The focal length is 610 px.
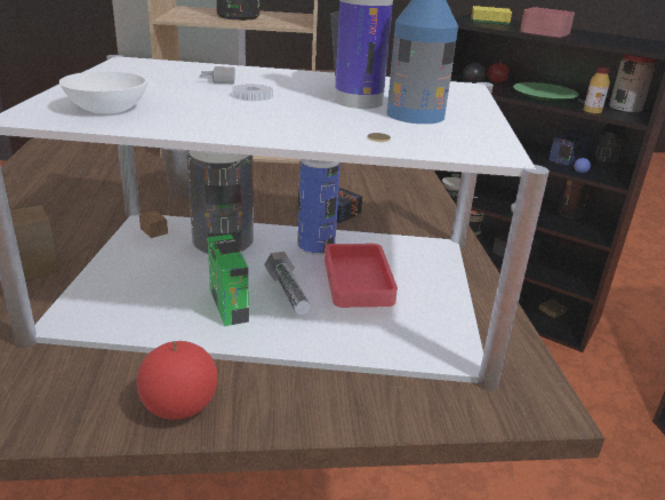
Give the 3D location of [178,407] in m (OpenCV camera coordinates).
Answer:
(-0.135, 0.139, 0.537)

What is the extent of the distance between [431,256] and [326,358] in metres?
0.275

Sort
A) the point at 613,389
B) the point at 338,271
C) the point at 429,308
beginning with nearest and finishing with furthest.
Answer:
the point at 429,308 → the point at 338,271 → the point at 613,389

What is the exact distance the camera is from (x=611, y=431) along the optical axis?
1587 millimetres

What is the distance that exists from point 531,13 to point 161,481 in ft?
4.916

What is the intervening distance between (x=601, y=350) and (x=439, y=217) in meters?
1.185

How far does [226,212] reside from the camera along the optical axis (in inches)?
30.98

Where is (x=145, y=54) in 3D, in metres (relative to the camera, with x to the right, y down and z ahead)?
(-0.538, -0.563, 1.744)

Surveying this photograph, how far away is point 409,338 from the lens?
2.243 feet

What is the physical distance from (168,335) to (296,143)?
0.880ft

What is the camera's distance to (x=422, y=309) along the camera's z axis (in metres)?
0.735

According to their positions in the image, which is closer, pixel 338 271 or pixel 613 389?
pixel 338 271

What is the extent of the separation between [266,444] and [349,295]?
226mm

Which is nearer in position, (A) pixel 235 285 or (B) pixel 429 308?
(A) pixel 235 285

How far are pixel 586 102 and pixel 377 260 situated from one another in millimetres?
1095

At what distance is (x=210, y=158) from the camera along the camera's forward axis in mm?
753

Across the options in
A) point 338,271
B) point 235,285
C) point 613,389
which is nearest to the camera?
point 235,285

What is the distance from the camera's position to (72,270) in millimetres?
785

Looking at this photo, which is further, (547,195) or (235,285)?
(547,195)

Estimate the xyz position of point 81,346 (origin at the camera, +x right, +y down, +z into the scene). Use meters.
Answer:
(-0.268, 0.103, 0.652)

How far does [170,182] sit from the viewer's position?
98.7 centimetres

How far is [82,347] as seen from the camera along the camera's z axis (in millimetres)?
652

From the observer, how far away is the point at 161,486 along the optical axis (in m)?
1.367
